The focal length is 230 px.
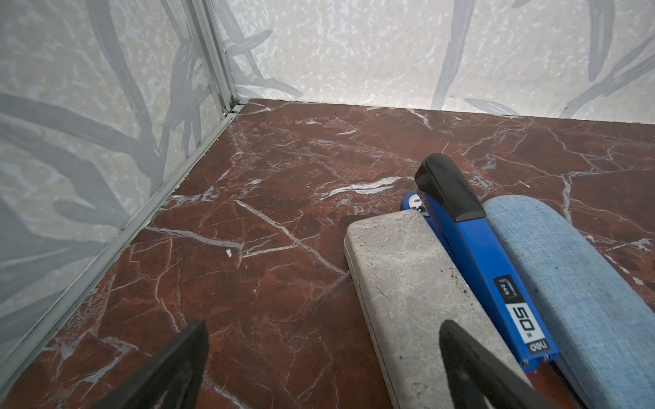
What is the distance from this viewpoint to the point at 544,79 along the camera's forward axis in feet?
1.169

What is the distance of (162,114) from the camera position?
0.335m

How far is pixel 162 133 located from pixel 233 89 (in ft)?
0.526

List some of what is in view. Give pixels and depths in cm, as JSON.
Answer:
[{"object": "light-blue case", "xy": [567, 276], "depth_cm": 15.1}, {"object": "blue stapler", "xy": [478, 247], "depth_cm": 15.7}, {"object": "grey case", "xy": [408, 276], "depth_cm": 15.6}]

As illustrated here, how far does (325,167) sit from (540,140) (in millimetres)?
300

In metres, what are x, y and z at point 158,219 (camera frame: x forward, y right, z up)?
(0.239, -0.174, -0.015)

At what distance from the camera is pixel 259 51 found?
397mm

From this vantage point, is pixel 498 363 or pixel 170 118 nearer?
pixel 498 363

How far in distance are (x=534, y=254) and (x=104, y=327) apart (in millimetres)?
320

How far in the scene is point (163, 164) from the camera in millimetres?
344

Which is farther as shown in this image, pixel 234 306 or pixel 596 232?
pixel 596 232

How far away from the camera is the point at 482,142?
31.6 centimetres

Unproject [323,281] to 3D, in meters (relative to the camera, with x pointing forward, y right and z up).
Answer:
(0.192, -0.002, -0.060)

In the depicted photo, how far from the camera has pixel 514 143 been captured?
31.3 cm

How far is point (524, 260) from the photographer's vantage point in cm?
16.4

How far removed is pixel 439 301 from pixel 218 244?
0.620ft

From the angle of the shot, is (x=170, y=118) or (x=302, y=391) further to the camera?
(x=170, y=118)

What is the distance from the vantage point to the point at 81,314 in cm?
17.8
